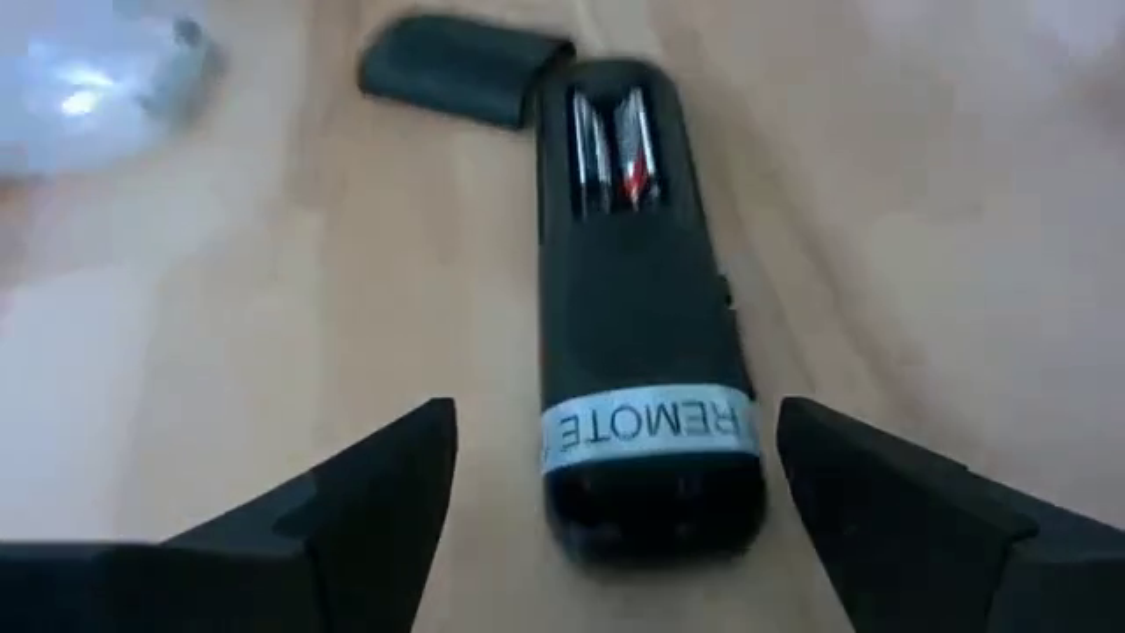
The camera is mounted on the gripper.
- Need depth of the black plastic remote control from the camera. [inches] Round it. Digits only.
= 4
